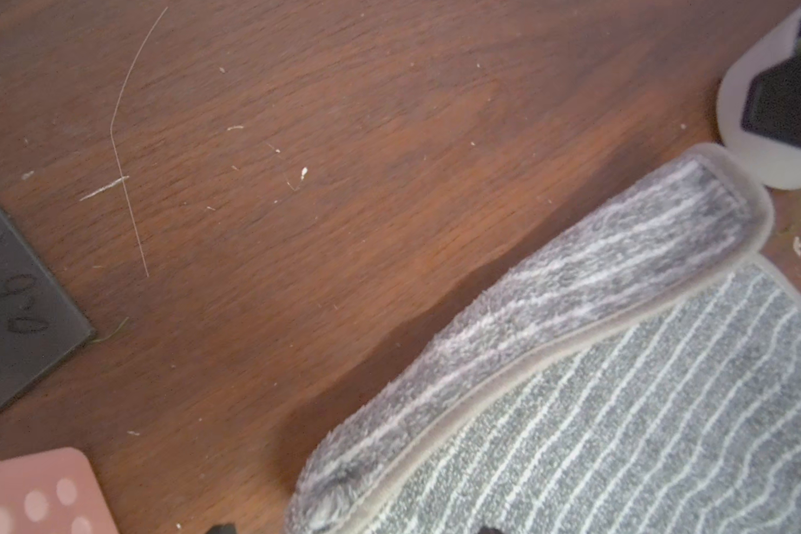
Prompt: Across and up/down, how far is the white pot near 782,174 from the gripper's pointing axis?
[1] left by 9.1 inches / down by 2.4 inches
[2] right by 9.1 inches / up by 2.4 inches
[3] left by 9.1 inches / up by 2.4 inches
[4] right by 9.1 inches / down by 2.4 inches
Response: 2

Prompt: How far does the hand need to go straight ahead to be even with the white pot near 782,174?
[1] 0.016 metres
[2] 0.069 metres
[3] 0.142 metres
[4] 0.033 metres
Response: 3

